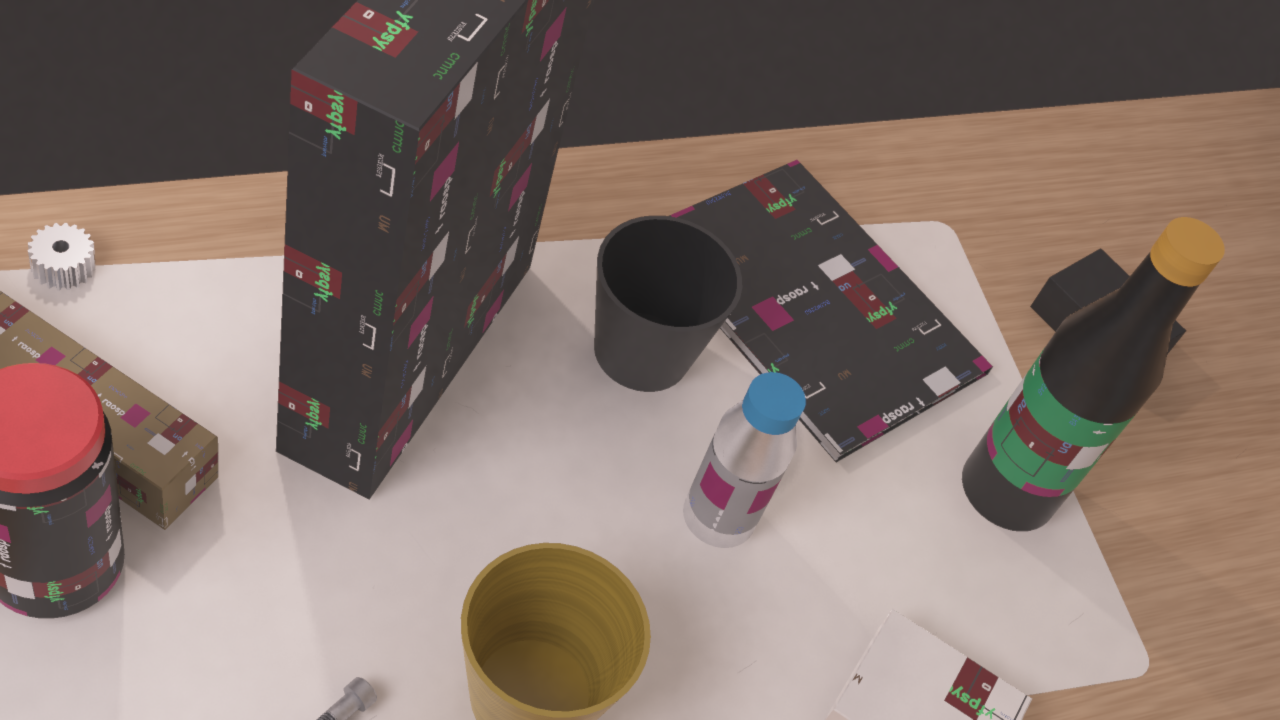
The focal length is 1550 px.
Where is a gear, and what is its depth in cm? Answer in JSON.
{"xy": [61, 256], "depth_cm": 87.1}
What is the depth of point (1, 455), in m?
0.664
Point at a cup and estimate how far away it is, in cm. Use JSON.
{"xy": [662, 291], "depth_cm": 93.9}
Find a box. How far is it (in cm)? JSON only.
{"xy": [410, 211], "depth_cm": 65.7}
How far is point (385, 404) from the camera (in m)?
0.774
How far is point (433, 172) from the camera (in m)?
0.662
